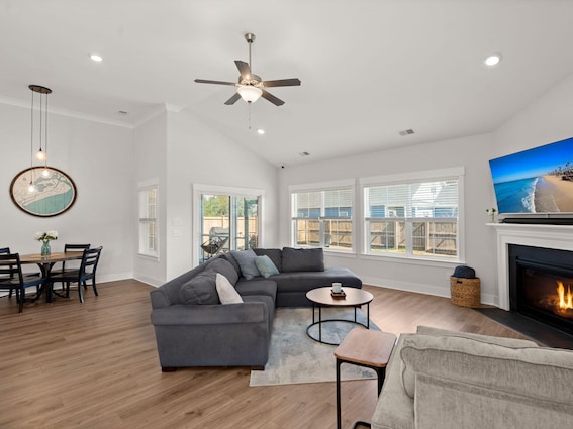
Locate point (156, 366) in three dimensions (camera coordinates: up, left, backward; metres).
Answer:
(-1.42, 1.21, -2.84)

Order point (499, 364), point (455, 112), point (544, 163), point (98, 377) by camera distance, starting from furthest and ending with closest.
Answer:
point (455, 112) → point (544, 163) → point (98, 377) → point (499, 364)

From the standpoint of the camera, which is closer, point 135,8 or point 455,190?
point 135,8

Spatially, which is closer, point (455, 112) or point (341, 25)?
point (341, 25)

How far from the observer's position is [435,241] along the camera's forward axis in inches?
206

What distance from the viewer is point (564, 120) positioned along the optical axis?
3.38m

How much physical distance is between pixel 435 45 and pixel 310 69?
1.45 meters

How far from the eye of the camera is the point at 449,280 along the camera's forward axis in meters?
4.94

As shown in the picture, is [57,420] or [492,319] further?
[492,319]

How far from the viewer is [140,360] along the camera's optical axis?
297 cm

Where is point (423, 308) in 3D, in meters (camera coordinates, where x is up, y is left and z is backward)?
(-1.40, -2.06, -4.39)

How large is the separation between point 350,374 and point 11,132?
22.4 feet

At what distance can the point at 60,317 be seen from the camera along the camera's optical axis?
4271 mm

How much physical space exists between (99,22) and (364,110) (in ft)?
11.4

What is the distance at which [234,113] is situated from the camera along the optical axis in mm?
5475

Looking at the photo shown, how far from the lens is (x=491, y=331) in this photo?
3.53 m

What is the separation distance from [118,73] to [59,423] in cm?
425

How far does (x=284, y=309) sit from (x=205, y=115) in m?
3.96

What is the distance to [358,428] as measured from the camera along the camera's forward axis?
1.94 meters

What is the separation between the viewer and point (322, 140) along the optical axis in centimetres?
580

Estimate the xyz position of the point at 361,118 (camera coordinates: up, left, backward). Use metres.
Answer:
(1.56, -1.22, -4.80)

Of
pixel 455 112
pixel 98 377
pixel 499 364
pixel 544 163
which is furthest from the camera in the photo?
pixel 455 112

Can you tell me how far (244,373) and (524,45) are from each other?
4186 millimetres
